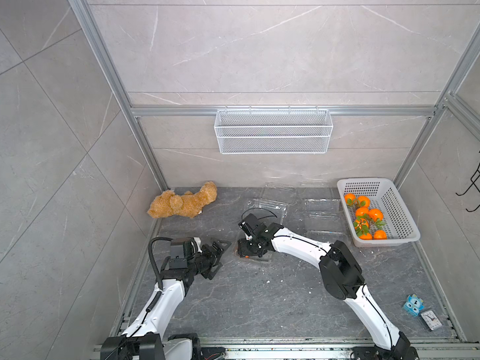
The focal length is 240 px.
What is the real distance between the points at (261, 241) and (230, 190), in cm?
56.7
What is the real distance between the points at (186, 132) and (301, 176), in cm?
57.3
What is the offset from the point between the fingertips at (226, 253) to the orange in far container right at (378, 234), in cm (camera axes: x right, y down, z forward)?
60.2, -5.3, 12.3
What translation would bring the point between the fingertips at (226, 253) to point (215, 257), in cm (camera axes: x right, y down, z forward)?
-1.5, -0.7, -11.1
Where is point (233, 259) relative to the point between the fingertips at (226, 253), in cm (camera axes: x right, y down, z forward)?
0.8, 4.8, 11.4
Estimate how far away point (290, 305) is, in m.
0.864
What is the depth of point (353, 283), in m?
0.622
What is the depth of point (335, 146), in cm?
107.7
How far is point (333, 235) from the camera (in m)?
1.012
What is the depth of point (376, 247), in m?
1.007
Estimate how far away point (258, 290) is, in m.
0.897
